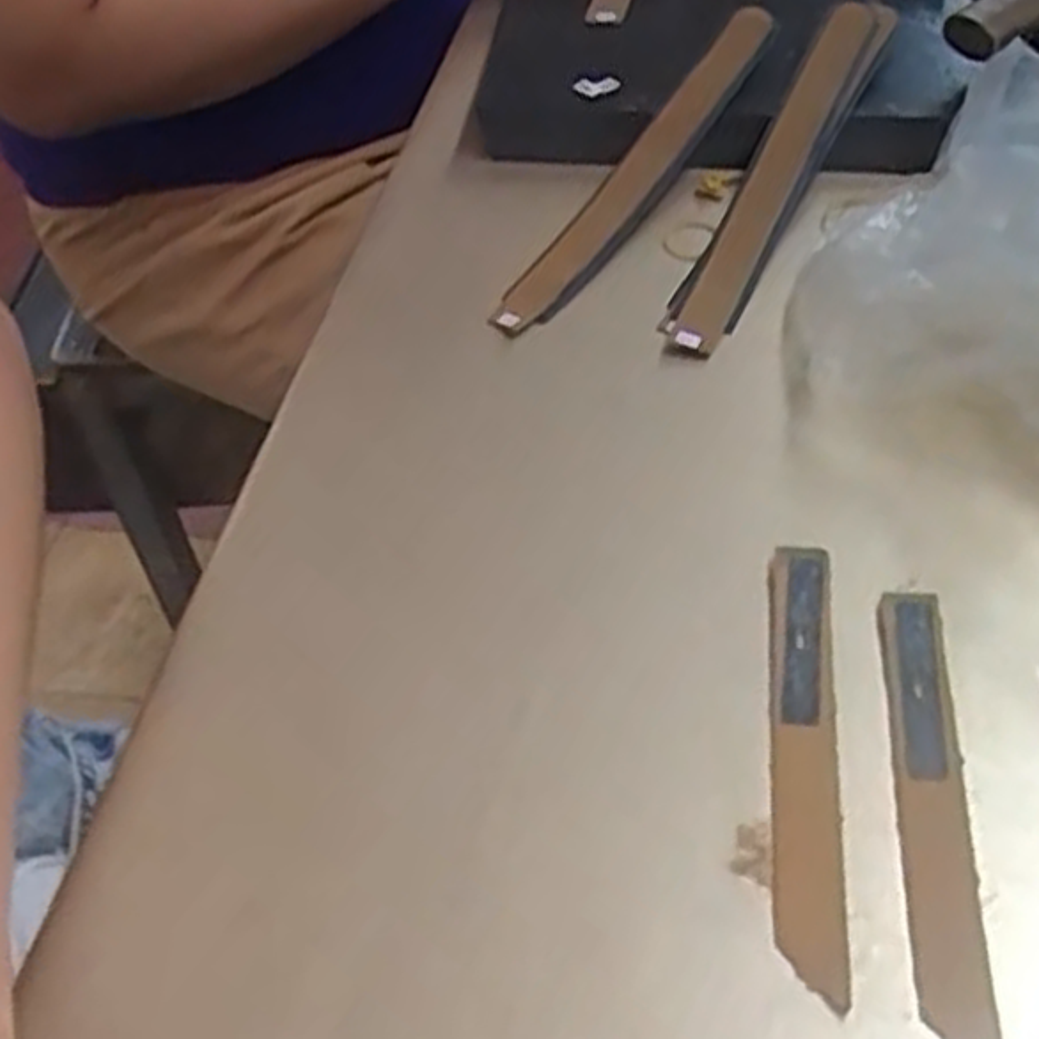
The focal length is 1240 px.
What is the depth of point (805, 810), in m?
0.320
